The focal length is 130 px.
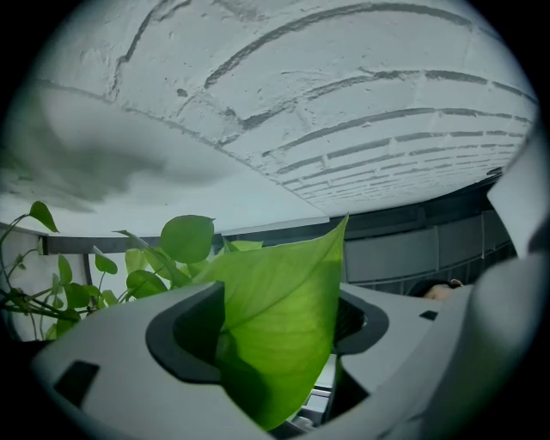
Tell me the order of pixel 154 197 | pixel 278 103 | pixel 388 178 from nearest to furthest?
1. pixel 278 103
2. pixel 154 197
3. pixel 388 178

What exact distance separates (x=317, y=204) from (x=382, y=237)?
1.369 meters

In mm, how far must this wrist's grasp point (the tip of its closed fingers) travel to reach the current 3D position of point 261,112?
166

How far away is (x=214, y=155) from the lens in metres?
0.172

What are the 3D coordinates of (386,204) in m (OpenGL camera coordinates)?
(1.099, 0.143, -1.026)

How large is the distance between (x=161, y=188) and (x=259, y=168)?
223 mm

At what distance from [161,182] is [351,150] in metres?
0.366

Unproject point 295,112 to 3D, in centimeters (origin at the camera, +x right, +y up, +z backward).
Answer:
(2.4, 11.5, -11.6)

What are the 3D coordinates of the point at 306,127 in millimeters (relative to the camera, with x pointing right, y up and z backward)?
(42, 115, -141)

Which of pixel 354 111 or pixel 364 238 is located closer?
pixel 354 111

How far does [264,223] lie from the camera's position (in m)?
1.572

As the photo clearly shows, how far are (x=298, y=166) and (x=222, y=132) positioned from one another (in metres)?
0.154

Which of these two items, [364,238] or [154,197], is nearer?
[154,197]

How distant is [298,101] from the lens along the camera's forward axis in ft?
0.338

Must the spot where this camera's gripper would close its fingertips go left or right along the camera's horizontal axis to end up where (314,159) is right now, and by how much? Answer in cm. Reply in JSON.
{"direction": "right", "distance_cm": 6.9}

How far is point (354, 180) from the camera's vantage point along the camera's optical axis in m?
0.338

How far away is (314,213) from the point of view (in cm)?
106.1

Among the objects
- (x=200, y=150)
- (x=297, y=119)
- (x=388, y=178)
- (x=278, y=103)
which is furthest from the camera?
(x=388, y=178)

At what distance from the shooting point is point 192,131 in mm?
119

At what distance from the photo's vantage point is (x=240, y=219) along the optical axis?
0.915 m

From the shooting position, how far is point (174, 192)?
0.882 feet

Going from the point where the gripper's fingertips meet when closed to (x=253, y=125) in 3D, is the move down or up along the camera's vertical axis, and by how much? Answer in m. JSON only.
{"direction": "up", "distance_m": 0.162}

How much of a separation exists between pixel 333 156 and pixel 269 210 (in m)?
0.505

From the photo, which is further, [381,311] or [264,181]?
[264,181]

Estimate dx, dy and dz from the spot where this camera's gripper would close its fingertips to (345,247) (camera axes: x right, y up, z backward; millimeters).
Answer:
(965, -337, -1475)

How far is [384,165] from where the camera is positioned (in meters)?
0.244

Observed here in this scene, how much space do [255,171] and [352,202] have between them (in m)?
0.712
